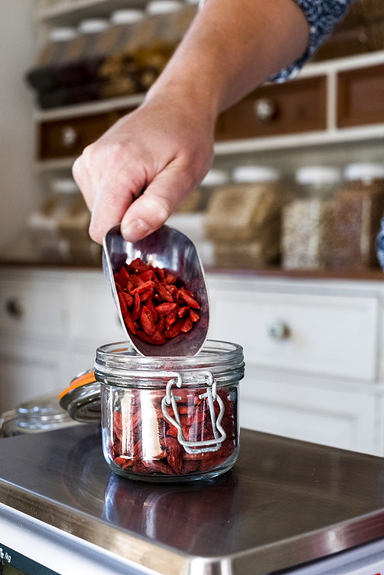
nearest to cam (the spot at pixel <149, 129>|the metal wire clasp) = the metal wire clasp
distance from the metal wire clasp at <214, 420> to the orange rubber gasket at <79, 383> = 12.6 cm
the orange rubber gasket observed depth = 70.8 cm
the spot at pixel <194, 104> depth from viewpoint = 81.6 cm
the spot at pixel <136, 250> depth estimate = 79.6 cm
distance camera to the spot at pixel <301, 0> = 89.7 cm
